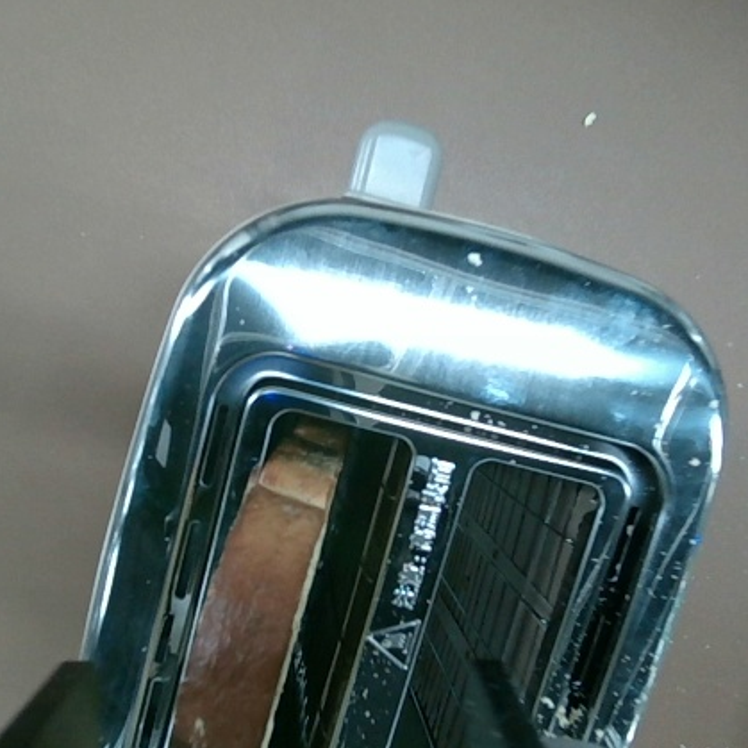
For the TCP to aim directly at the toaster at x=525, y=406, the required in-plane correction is 5.9 cm to the right and 6.4 cm up.
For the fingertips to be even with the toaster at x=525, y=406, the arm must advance 1.3 cm.
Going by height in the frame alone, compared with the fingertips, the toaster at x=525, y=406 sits higher.
